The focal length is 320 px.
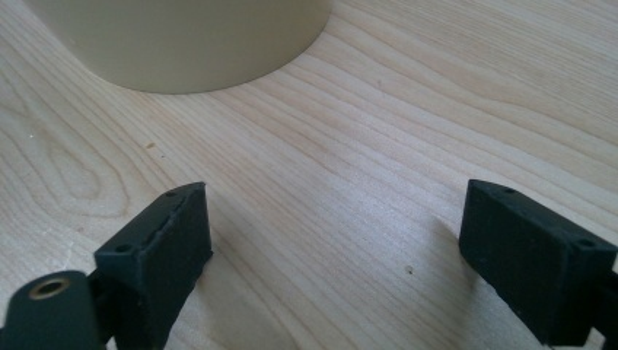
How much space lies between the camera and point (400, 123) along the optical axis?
0.125 m

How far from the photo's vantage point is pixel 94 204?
108 mm

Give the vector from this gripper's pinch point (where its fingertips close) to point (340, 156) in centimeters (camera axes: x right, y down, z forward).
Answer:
(0.3, -1.3, 0.5)

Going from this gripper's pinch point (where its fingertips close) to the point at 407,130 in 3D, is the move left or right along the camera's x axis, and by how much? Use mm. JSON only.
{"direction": "right", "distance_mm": 29}

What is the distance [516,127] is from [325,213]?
0.084 m

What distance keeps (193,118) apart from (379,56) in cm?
8.6

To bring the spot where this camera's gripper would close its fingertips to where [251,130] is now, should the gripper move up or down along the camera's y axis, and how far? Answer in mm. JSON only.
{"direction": "up", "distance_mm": 24}

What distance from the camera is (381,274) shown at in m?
0.097

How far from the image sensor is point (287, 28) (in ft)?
0.411

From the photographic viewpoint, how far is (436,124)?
0.408 ft

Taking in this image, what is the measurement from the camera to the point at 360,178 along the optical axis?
4.44 inches

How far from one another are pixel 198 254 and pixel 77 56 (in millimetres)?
108

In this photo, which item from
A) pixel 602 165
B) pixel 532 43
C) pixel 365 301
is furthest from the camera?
pixel 532 43

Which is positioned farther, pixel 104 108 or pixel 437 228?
pixel 104 108

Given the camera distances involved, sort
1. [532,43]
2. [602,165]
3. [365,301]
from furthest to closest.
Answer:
1. [532,43]
2. [602,165]
3. [365,301]

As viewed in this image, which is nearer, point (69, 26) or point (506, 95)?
point (69, 26)

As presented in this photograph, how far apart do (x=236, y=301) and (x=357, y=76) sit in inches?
3.94

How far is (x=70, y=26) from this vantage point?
0.107m

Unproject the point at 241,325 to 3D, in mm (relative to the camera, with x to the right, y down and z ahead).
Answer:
(-19, 43, 90)

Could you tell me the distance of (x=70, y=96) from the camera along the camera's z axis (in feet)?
0.431

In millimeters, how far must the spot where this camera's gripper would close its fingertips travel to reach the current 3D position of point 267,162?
26

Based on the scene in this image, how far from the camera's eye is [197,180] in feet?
0.370

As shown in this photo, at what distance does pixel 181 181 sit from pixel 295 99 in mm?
55

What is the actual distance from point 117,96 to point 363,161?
0.105 metres

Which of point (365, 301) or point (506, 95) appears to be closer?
point (365, 301)

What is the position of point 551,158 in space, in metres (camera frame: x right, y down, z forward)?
(0.090, -0.006, 0.117)

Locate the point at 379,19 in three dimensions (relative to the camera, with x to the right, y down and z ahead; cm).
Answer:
(3.5, -7.6, 15.5)
